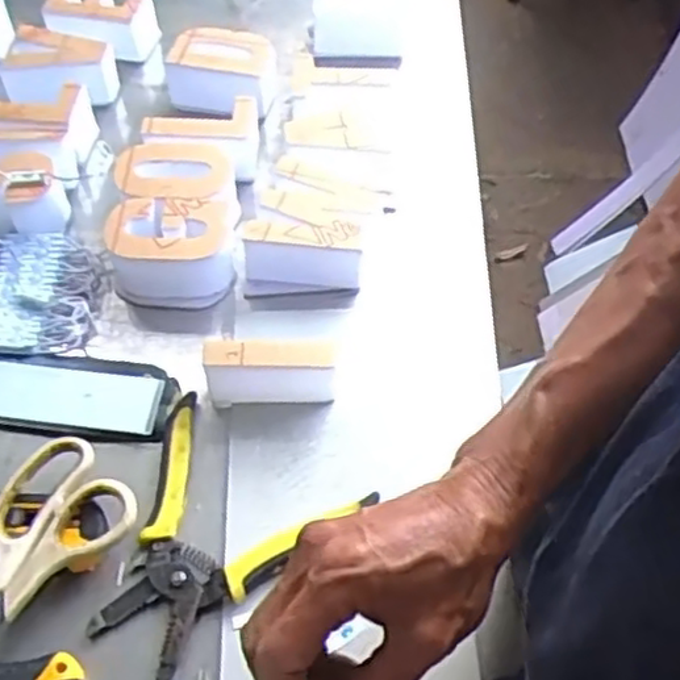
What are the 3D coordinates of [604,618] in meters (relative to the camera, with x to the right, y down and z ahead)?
(0.095, 0.100, 0.310)

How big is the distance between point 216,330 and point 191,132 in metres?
0.15

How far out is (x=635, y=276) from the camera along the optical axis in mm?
401

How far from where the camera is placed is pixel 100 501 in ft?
1.62

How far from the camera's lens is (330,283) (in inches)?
24.03

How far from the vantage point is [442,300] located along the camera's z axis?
673 millimetres

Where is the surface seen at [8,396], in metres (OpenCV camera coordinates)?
(-0.213, 0.036, 0.548)

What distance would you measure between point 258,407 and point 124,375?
0.09 metres

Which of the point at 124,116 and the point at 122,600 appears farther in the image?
the point at 124,116

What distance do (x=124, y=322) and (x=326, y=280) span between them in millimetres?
145

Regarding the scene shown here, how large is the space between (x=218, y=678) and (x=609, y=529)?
0.24 m

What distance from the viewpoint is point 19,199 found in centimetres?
60.6

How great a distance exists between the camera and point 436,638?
13.92 inches

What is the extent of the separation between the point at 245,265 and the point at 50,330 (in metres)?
0.14

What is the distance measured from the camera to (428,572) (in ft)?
1.16

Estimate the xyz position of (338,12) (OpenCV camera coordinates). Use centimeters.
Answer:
(-0.1, -29.5, 77.8)

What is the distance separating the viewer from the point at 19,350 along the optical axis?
22.37 inches

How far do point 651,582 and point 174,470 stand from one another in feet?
1.02

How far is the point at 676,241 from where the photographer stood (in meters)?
0.40

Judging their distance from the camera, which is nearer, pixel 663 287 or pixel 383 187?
pixel 663 287

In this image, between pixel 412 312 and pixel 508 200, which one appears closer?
pixel 412 312

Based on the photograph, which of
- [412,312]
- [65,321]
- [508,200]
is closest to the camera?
[65,321]

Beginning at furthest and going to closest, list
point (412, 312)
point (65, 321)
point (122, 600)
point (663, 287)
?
point (412, 312) → point (65, 321) → point (122, 600) → point (663, 287)
